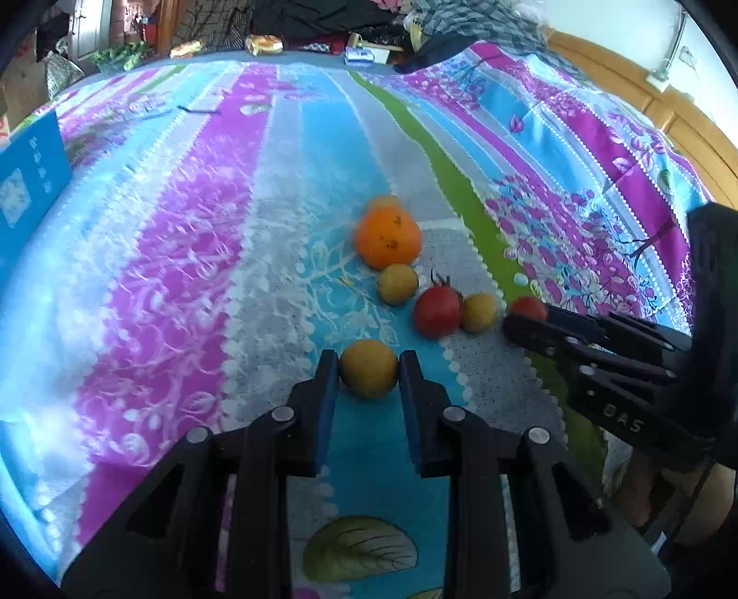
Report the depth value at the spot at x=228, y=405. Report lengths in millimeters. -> 102 mm
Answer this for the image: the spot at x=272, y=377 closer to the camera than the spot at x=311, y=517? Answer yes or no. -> no
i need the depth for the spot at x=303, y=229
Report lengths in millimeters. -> 177 mm
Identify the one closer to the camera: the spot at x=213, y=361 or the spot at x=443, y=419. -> the spot at x=443, y=419
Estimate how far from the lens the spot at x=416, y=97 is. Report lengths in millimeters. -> 502 mm
